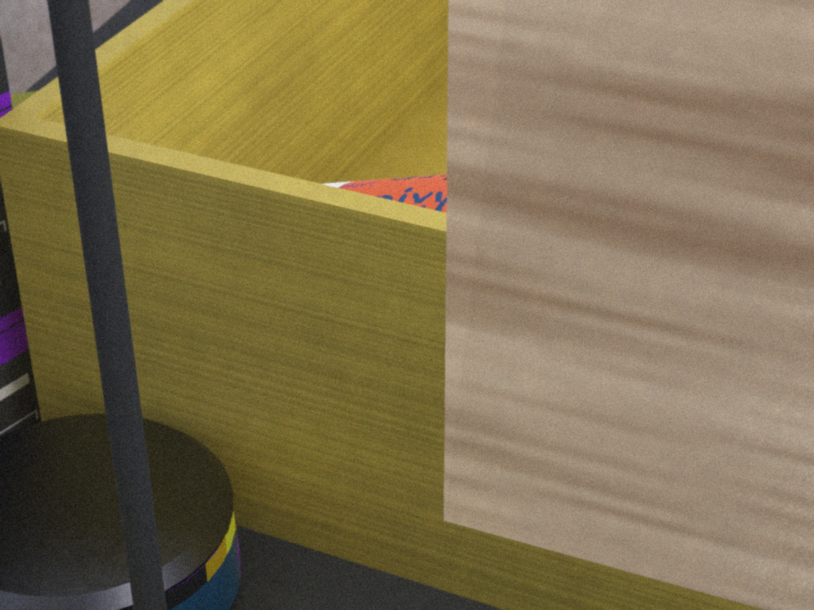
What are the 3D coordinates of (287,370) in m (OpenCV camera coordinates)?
(-0.033, 0.018, 0.492)

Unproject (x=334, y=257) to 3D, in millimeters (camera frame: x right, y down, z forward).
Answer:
(-19, -12, 463)

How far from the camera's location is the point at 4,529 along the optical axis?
19.01 inches

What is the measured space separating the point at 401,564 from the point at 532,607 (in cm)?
4.0

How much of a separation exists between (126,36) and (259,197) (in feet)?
0.333

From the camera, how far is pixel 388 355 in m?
0.473

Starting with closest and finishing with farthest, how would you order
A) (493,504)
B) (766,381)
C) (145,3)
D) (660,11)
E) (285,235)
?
(660,11), (766,381), (493,504), (285,235), (145,3)

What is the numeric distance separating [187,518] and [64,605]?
1.66 inches

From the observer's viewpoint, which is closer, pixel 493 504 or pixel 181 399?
pixel 493 504

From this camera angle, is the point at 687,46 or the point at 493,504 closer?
the point at 687,46

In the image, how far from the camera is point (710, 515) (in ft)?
0.933

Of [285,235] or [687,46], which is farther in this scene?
[285,235]

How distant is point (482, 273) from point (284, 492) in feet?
0.823

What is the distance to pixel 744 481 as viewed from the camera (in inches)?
10.96

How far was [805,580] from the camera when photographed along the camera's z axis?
0.283 m

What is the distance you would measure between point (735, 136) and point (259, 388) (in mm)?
269

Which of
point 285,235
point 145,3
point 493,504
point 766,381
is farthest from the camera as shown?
point 145,3

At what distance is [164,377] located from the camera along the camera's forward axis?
0.516m

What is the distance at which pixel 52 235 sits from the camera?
0.506 m

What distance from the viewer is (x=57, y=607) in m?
0.460

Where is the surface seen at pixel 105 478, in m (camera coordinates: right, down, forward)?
(-0.084, 0.048, 0.500)

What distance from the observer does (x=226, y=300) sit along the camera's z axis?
19.23 inches

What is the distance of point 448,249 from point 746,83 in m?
0.057
